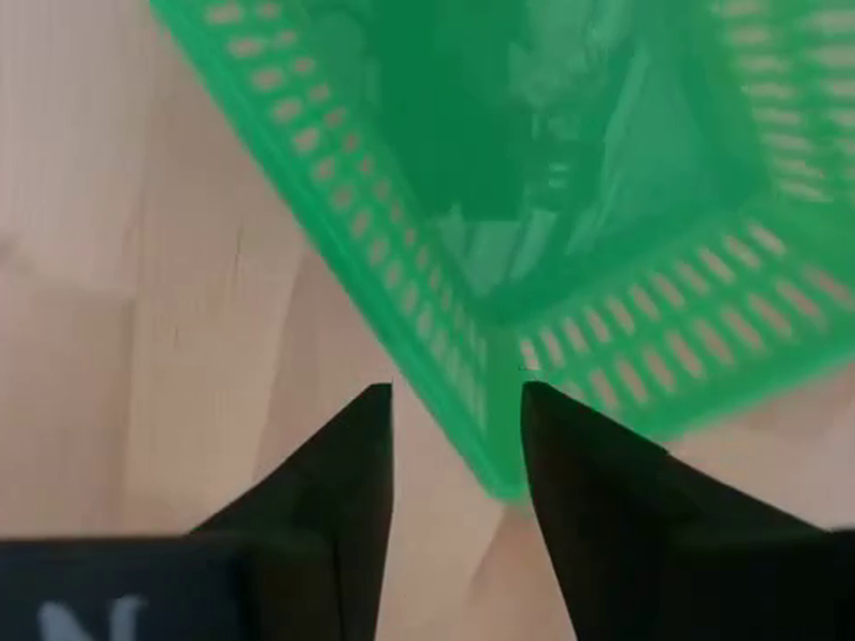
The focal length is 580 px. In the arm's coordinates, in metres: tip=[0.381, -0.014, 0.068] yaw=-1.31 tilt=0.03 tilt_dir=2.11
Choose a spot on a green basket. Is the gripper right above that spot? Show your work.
Green basket: at (629, 196)
Going straight down, the gripper lands at: (451, 327)
Gap right in the image ≈ 0.053 m
Gap up in the image ≈ 0.030 m
Image right, in the arm's axes = (cos(yaw), sin(yaw)) = (cos(-1.31), sin(-1.31)) = (0.258, -0.966)
Image up, in the arm's axes = (-sin(yaw), cos(yaw)) = (0.966, 0.258)
Move = gap right × image right + gap up × image up = 0.053 × (0.258, -0.966) + 0.030 × (0.966, 0.258) = (0.043, -0.043) m
Target = tip + move = (0.381, -0.014) + (0.043, -0.043) = (0.424, -0.057) m
Distance to move = √(0.043² + (-0.043)²) = 0.061 m
Lined up (within 0.02 m)? 0.061 ≥ 0.02, so no
